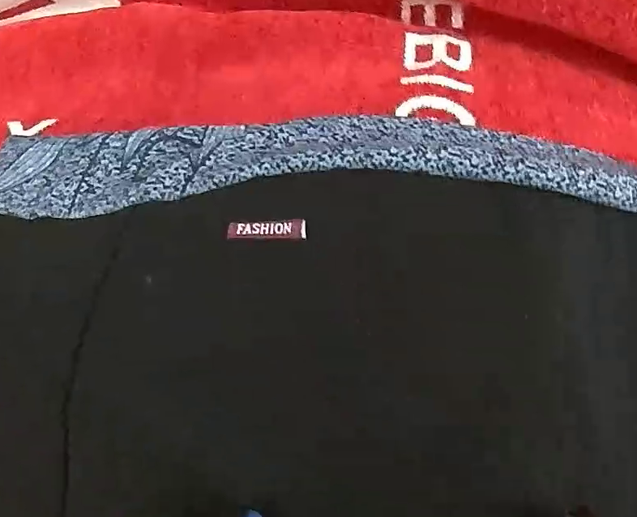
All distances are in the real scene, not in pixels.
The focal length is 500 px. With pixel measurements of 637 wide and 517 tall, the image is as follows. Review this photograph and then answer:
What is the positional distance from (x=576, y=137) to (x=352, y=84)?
9.8cm

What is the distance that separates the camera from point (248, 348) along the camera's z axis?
129 mm

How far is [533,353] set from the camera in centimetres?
12.1

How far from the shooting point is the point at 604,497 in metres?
0.102

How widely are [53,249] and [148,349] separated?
2.51 inches

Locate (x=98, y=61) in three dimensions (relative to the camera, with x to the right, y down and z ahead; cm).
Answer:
(-12.0, -11.2, 23.9)

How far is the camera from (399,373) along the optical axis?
0.398 ft

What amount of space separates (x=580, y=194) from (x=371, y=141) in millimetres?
67

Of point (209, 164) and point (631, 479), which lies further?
point (209, 164)

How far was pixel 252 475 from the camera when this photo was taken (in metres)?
0.114

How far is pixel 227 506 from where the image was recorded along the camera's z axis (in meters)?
0.110

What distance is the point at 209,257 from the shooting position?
142mm

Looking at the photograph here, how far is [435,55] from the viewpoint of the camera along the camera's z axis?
0.719 feet

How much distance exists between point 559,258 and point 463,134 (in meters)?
0.049

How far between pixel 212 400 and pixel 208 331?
0.062 feet

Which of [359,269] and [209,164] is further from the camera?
[209,164]

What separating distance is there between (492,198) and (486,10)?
0.407 ft

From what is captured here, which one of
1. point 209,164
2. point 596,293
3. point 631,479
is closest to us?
point 631,479

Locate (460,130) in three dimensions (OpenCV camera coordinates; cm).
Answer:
(4.3, -4.2, 15.3)

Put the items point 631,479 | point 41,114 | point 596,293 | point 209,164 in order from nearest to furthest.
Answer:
1. point 631,479
2. point 596,293
3. point 209,164
4. point 41,114

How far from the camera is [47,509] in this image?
0.117 meters

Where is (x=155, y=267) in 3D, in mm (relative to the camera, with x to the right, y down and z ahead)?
(-49, 1, 146)

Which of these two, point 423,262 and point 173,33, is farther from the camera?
point 173,33
